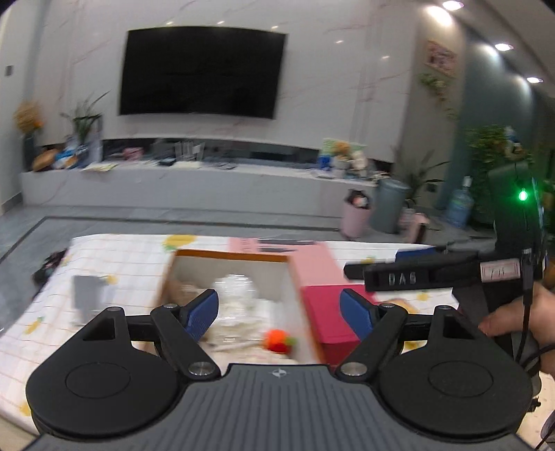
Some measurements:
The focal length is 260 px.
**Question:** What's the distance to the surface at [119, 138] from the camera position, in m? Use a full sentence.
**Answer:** The surface at [119, 138] has a depth from the camera of 1.72 m.

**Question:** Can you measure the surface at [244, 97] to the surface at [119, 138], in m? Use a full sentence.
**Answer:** Taking depth into account, the surface at [244, 97] and the surface at [119, 138] are 1.07 m apart.

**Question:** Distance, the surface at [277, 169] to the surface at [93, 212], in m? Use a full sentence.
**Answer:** distance from the surface at [277, 169] to the surface at [93, 212] is roughly 1.48 m

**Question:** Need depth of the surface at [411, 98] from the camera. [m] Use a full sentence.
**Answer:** The range from the camera to the surface at [411, 98] is 1.95 m.

